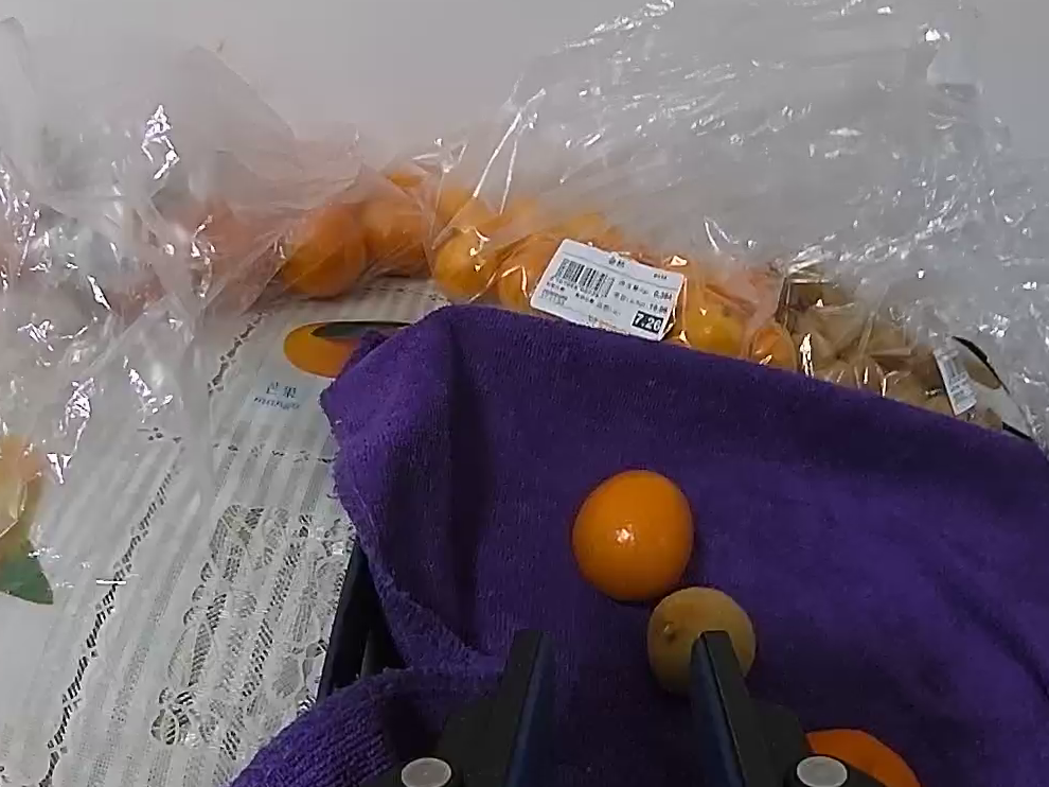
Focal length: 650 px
### How wide does the orange at pixel column 633, row 530 measure? (in cm) Answer in JSON.
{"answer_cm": 3.1}

### What is the true 3D distance from the orange at pixel column 633, row 530 to the purple towel at pixel column 909, row 563? (in cm) Answer in JSON.
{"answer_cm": 12.0}

### Along the viewing direction, how far away is the orange at pixel column 633, row 530? (in cm) Answer in JSON.
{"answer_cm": 16.1}

